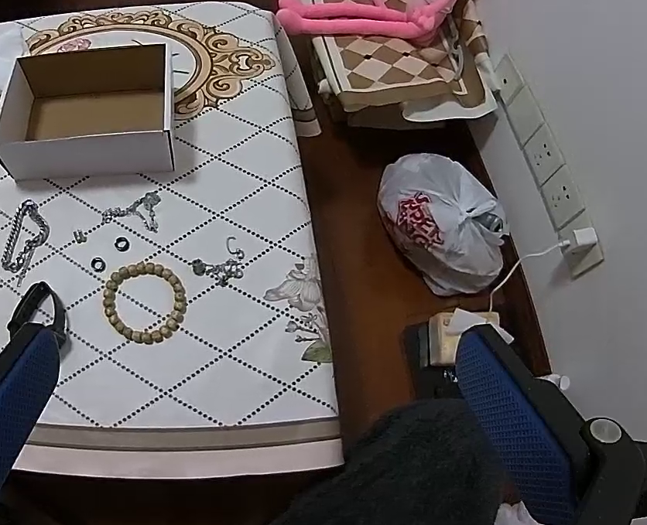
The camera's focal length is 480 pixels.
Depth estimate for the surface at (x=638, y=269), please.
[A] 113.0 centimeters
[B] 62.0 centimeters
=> [B]
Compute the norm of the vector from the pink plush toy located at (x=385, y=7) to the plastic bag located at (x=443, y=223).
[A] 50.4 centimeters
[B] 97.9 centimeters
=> [A]
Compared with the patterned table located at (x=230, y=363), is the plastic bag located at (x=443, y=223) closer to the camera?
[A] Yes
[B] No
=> [B]
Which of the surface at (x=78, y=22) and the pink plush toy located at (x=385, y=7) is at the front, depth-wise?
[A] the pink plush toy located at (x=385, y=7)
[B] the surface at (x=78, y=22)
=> [B]
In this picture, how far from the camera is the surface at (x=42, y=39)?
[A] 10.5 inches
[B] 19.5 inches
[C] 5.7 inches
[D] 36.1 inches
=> [B]
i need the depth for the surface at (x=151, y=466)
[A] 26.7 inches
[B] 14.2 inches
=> [B]
